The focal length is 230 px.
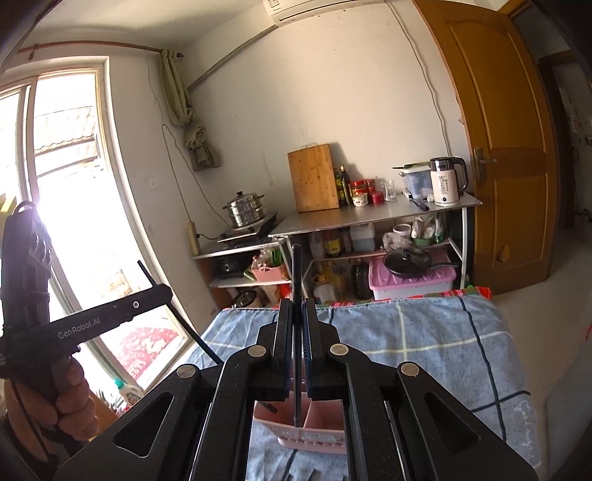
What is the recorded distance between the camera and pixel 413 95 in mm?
1096

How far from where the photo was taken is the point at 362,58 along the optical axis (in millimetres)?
1086

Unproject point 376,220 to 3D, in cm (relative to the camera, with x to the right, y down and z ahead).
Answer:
(41.6, -14.3, 109.9)

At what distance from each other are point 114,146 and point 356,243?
69.75 inches

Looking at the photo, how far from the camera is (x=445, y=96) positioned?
39.95 inches

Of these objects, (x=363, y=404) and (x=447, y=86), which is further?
(x=447, y=86)

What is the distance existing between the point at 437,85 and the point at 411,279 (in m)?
1.313

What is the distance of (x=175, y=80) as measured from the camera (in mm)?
1241

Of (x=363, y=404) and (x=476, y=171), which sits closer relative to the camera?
(x=363, y=404)

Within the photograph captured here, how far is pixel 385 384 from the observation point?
0.062 m

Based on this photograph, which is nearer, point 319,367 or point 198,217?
point 319,367

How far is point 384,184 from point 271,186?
831 millimetres

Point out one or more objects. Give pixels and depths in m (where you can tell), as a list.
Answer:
- window (63, 192)
- divided pink basket (322, 418): 0.259 m

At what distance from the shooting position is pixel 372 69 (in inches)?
43.40

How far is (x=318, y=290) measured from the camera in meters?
1.565

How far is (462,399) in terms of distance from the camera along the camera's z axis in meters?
0.229

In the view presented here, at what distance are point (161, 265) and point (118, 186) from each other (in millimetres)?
605

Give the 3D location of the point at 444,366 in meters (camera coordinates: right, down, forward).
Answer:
(0.272, 0.213, 0.305)
